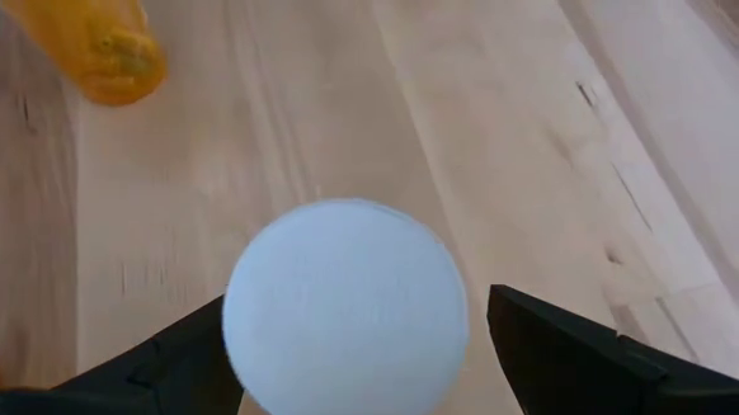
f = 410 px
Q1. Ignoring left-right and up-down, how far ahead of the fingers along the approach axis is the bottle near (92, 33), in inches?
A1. ~2.3in

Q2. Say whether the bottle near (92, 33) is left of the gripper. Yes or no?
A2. yes

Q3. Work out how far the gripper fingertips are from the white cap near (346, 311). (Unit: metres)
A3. ~0.037m

